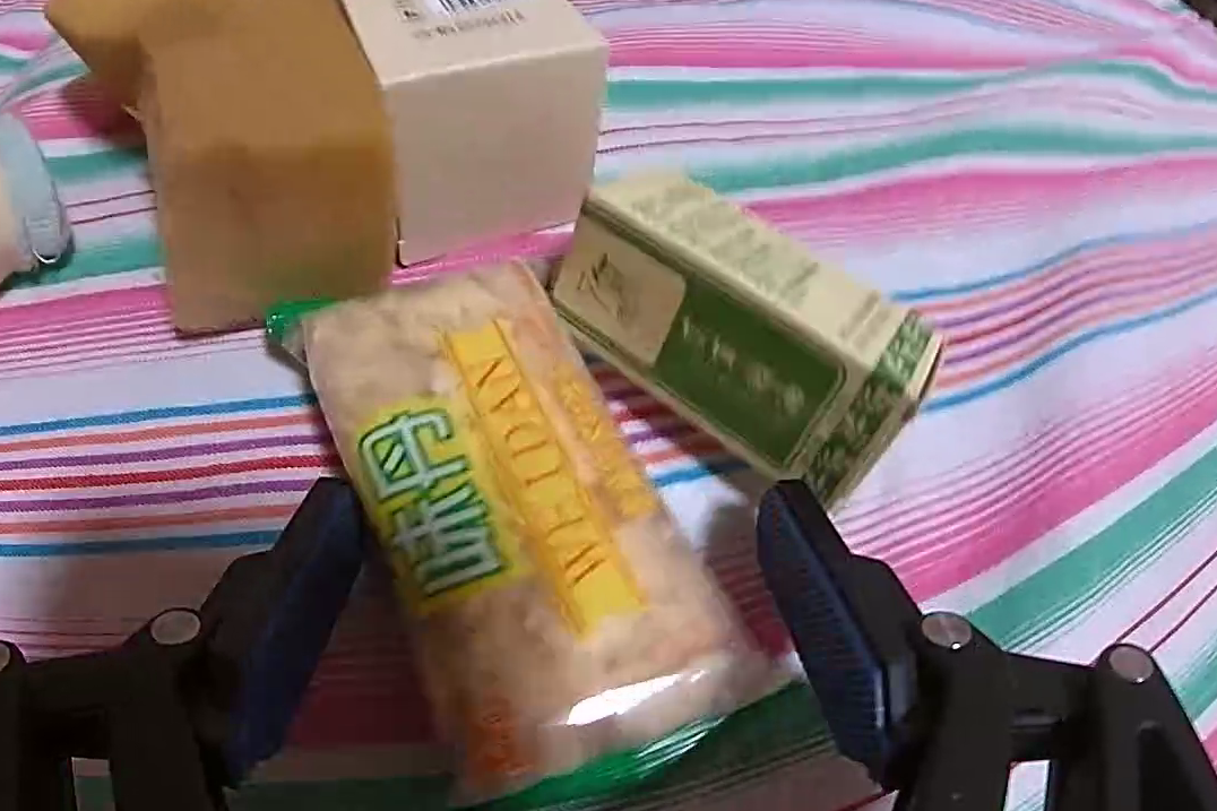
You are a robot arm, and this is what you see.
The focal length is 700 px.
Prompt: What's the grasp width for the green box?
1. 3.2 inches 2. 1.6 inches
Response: 2

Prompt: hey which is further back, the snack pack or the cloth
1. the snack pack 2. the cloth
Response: 2

